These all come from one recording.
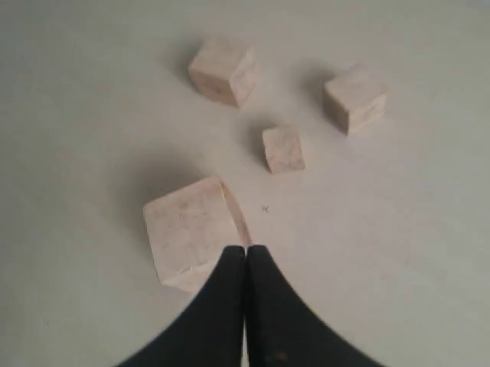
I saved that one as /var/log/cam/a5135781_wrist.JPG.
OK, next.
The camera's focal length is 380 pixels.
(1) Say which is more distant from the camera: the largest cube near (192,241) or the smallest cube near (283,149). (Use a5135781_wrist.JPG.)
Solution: When the largest cube near (192,241) and the smallest cube near (283,149) are compared by camera distance, the farther is the smallest cube.
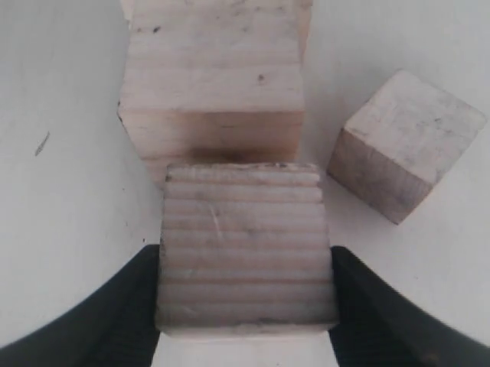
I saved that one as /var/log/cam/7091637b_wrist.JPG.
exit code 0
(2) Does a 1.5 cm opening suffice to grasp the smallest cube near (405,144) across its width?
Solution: No.
